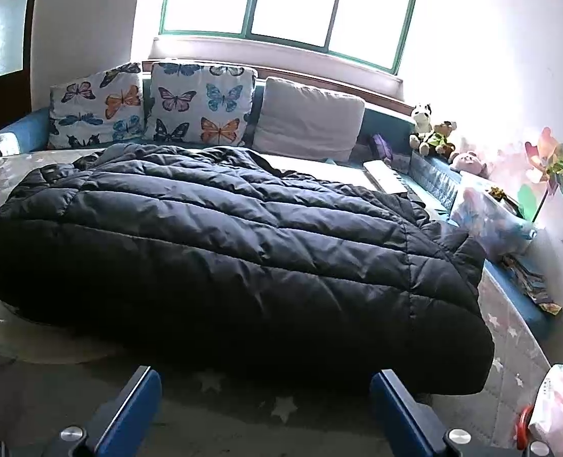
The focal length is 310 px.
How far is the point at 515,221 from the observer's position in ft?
3.077

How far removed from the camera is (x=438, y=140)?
1.692 metres

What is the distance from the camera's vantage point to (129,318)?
0.585 feet

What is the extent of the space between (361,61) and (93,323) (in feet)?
9.150

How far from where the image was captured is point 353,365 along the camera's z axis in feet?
0.572

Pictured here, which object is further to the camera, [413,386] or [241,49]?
[241,49]

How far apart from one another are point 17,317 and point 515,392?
0.483 metres

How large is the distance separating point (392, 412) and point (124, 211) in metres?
0.196

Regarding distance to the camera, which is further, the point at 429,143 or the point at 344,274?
the point at 429,143

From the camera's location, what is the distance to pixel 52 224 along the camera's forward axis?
0.180 metres

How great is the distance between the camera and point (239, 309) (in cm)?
17.3

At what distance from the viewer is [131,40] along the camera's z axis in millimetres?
1590

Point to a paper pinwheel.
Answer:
[555,163]

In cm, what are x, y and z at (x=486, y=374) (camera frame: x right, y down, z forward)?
(15.5, 9.9, 17.8)

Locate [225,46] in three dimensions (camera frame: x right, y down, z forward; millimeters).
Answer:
(-409, -1456, 2147)

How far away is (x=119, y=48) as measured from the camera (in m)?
1.601

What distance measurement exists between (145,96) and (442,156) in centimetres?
177.9

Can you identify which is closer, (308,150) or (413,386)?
(413,386)
